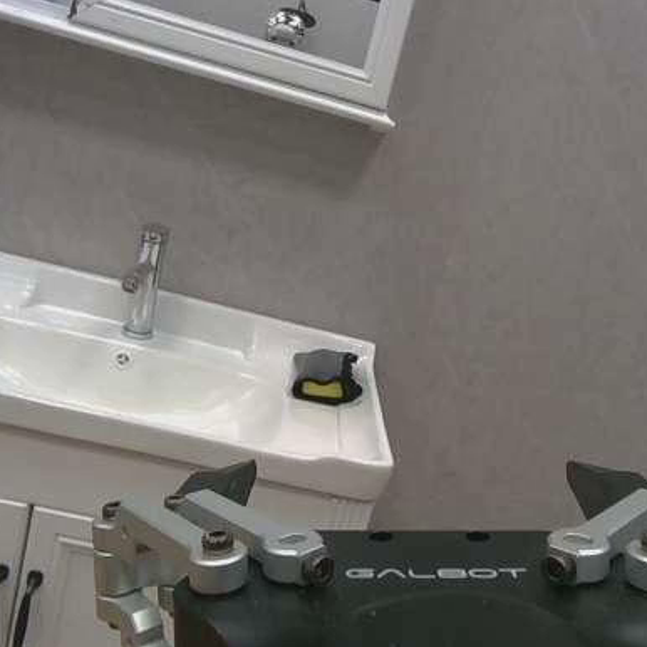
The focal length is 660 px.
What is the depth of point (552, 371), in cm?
124.7
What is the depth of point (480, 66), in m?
1.106
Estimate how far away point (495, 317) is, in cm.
121.4
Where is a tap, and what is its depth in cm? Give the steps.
Location: (141, 280)
Edges: (132, 336), (150, 223)
Size in pixels = sqrt((150 - 132)^2 + (336 - 223)^2) = 114 px
Physical size ≈ 19.2 cm
Distance from the camera = focal length * physical size / size in pixels = 660 * 19.2 / 114 = 111.2 cm
